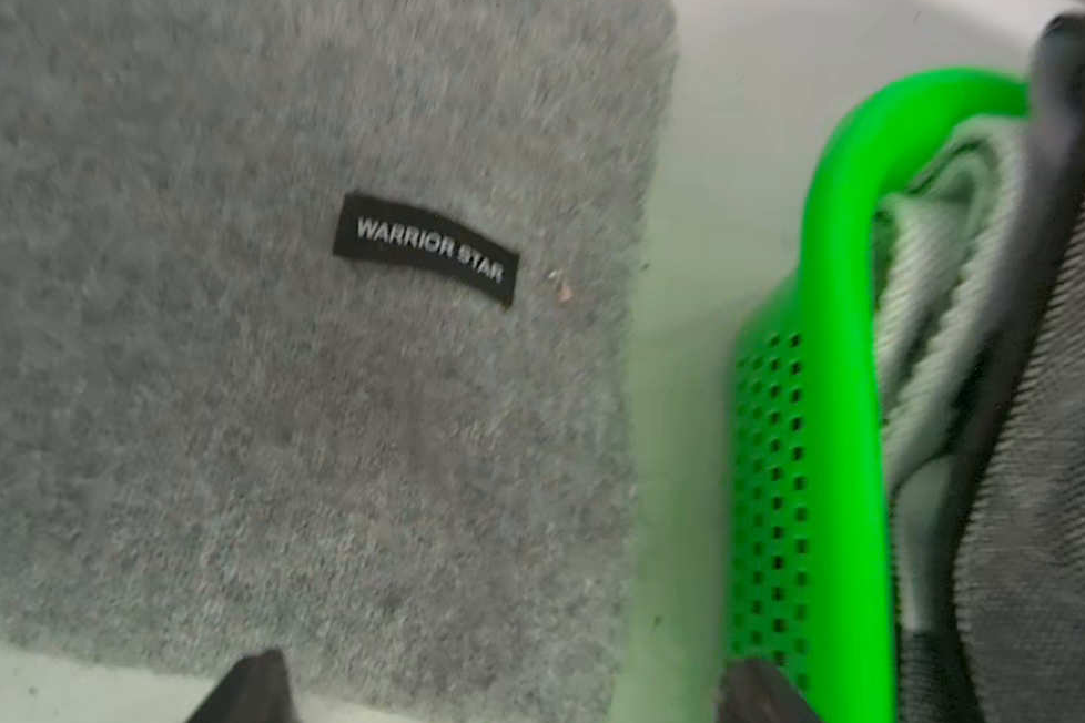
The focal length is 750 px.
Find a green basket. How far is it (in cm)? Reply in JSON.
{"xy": [809, 615], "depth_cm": 17.0}
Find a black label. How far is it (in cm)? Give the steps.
Position in the image: (387, 233)
Endpoints: (338, 219), (516, 272)
Size in pixels = √((516 − 338)² + (272 − 219)²) = 186 px
Actual size ≈ 5.1 cm
Depth = focal length × actual size / size in pixels = 750 × 5.1 / 186 = 20.6 cm
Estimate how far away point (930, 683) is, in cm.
16.7
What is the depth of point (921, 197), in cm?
20.5
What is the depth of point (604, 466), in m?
0.217
